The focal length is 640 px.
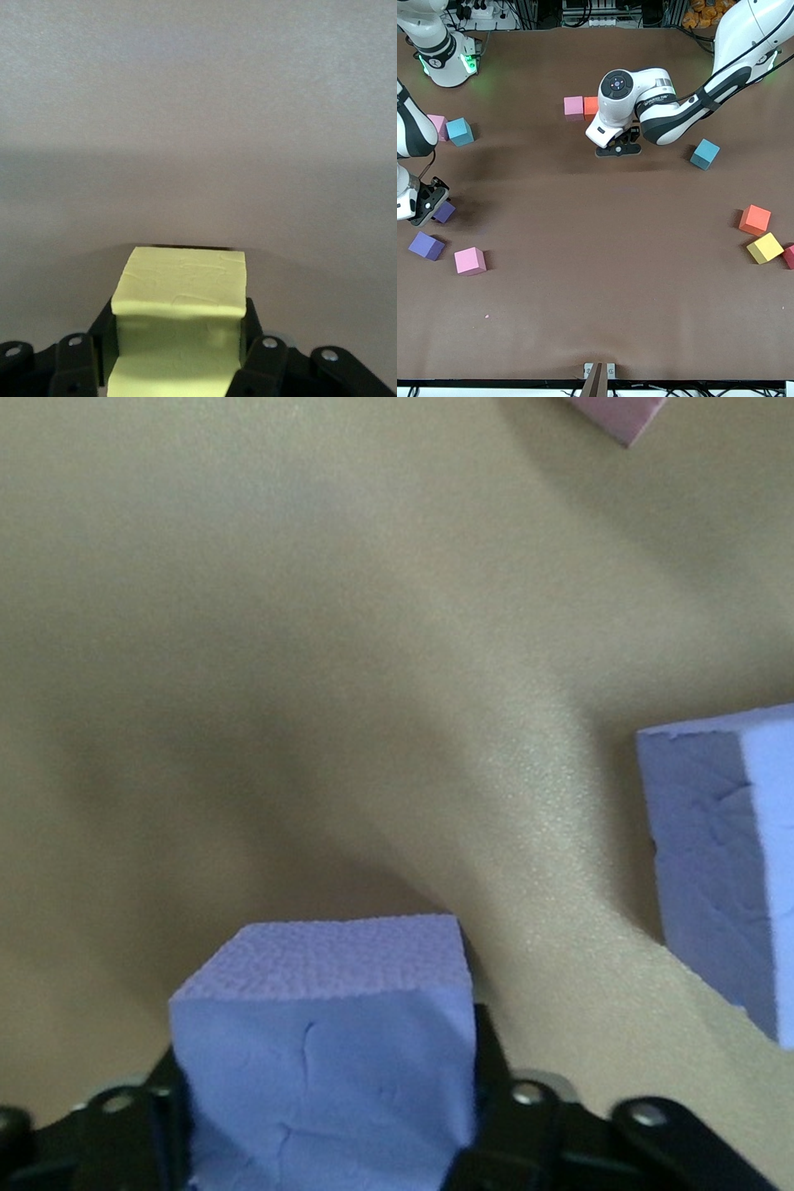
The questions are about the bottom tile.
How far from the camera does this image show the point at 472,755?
17.0 centimetres

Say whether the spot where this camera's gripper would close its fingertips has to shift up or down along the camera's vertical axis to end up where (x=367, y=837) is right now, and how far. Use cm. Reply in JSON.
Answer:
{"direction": "up", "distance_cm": 4.9}

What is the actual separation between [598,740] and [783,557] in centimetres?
6.5

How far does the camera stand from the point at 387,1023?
0.385 ft

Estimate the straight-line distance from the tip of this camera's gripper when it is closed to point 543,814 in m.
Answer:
0.076

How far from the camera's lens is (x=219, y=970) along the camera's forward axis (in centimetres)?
13.6

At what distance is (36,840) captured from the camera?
176 mm

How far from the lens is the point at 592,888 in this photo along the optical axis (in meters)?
0.171

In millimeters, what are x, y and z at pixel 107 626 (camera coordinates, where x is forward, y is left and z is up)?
(172, 78, 46)

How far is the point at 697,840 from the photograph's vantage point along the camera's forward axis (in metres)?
0.141

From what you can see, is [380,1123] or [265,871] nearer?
[380,1123]

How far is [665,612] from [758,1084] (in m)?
0.128

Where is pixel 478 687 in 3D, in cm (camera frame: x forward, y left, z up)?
(16.8, -2.1, 2.8)

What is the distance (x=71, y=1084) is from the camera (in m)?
0.180

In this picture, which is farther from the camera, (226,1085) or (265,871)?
(265,871)

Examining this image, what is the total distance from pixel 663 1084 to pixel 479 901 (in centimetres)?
7.0

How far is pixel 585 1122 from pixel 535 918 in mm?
65

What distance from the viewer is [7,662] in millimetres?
173

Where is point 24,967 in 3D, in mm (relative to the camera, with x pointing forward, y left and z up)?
(179, 106, -49)

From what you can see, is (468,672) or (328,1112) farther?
(468,672)

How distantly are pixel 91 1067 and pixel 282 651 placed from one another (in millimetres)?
130

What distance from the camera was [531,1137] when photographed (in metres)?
0.099

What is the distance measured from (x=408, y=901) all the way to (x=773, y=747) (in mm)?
95

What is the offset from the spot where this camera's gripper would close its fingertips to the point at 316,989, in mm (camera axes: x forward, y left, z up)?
(-42, 1, 23)

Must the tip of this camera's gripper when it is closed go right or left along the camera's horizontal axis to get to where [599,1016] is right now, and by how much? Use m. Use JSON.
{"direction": "right", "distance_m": 0.069}
